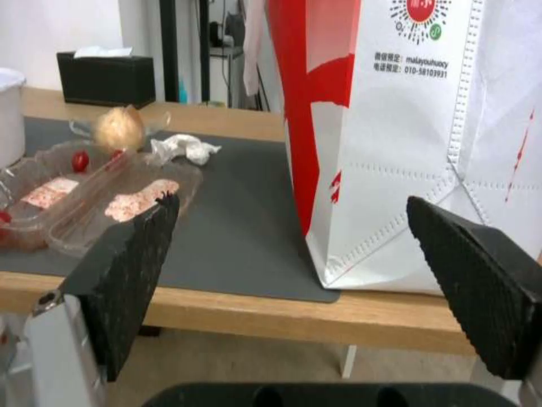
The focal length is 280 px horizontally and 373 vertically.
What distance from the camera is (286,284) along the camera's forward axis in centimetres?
27.0

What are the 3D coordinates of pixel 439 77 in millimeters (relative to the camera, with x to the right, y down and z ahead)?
(132, -74, 214)

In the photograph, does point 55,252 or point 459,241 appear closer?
point 459,241

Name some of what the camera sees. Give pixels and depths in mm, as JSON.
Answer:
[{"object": "bag", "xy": [417, 129], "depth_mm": 224}]

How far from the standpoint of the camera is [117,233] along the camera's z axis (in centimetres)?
9.2

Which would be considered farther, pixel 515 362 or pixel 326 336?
pixel 326 336

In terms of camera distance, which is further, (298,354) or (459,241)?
(298,354)

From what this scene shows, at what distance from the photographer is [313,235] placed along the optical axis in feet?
0.91

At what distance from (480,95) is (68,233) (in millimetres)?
409

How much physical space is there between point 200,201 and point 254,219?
0.09 meters

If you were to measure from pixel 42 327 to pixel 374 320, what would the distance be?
236mm

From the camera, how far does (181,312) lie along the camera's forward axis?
0.25 meters

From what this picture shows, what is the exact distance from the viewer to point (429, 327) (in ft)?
0.79

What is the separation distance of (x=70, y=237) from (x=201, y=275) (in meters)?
0.16

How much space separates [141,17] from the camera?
982 mm

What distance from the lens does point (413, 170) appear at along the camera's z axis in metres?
0.23

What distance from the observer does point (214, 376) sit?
1035mm

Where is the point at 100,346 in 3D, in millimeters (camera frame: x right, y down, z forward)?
(-47, 30, 74)
